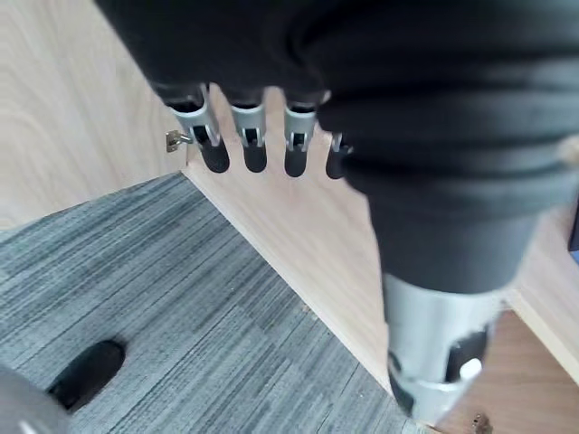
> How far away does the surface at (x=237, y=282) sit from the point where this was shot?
About 60.6 centimeters.
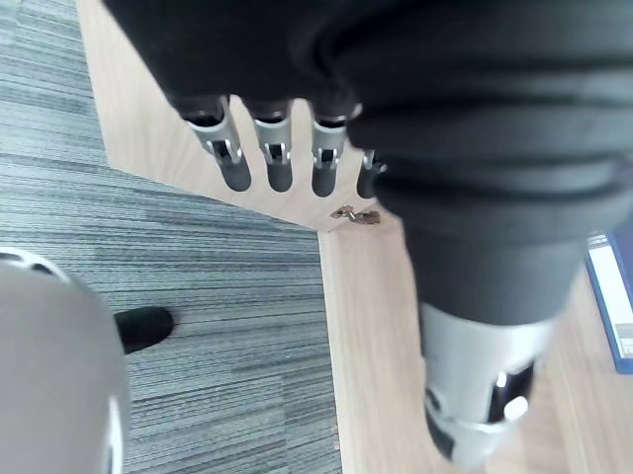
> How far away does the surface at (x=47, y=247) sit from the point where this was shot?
About 47.2 centimeters.
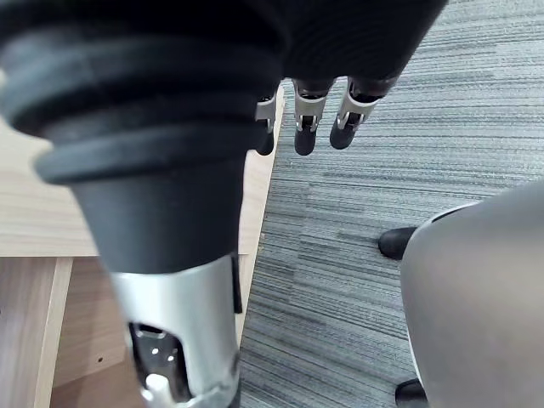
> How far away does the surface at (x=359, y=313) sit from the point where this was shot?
About 56.9 centimeters.
